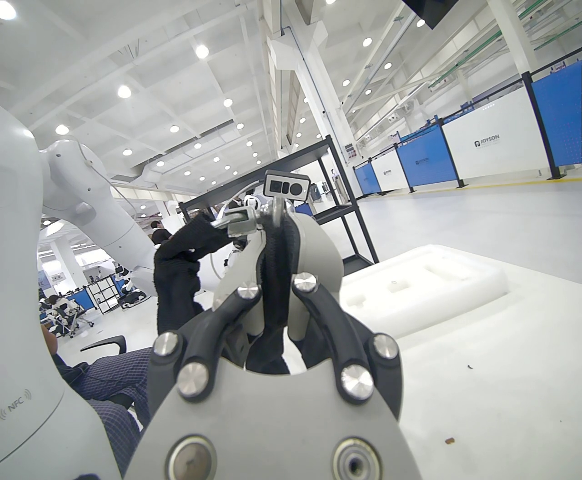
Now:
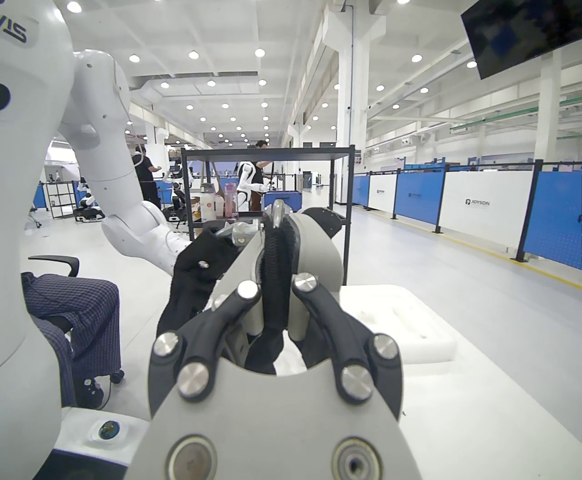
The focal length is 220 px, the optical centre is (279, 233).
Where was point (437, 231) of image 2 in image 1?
[461, 185]
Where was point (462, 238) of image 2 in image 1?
[489, 182]
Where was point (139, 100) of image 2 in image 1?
[143, 185]
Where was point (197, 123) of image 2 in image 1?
[198, 184]
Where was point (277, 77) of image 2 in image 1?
[251, 115]
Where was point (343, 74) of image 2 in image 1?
[306, 86]
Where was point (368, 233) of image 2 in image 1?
[392, 215]
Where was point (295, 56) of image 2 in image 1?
[258, 91]
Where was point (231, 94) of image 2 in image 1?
[217, 147]
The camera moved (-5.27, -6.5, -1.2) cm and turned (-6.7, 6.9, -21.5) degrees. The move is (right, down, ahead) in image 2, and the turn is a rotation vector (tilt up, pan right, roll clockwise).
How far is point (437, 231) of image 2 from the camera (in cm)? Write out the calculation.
Match in image 1: (461, 185)
Lens distortion: too large to triangulate
Depth ≈ 381.5 cm
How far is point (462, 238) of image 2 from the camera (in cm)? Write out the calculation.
Match in image 1: (489, 182)
Lens distortion: too large to triangulate
Depth ≈ 336.6 cm
